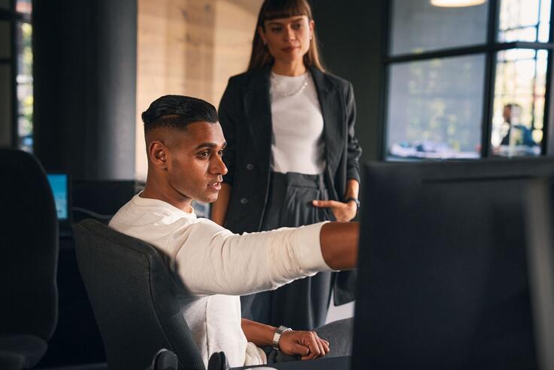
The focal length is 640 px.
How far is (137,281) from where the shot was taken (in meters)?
0.96

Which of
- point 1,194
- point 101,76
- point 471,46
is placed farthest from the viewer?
point 471,46

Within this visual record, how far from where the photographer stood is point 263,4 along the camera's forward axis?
6.93 ft

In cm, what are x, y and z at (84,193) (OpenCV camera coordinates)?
(-85, 4, 285)

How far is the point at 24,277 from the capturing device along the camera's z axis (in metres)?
1.85

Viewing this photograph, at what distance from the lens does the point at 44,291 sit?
1861 millimetres

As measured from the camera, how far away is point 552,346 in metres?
0.62

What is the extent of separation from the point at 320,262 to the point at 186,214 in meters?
0.33

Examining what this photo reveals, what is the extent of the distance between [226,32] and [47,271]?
4174mm

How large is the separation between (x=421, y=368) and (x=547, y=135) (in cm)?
449

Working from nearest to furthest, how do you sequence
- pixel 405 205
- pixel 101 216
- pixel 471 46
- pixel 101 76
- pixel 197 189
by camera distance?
pixel 405 205, pixel 197 189, pixel 101 216, pixel 101 76, pixel 471 46

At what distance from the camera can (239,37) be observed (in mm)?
5782

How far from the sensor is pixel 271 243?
3.14 feet

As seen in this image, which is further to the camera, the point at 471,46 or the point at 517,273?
the point at 471,46

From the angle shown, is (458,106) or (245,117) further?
(458,106)

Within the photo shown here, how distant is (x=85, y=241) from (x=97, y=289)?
0.08m

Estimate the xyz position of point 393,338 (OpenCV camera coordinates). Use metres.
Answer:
(0.12, 0.16, 0.67)

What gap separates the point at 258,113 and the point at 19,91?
4.96 metres

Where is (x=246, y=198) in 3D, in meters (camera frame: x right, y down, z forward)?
(-0.10, 0.04, 2.10)

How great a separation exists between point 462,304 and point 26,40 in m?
6.47

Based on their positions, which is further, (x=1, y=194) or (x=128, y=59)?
(x=128, y=59)

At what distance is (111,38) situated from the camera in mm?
4096

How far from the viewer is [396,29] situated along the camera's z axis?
580 cm
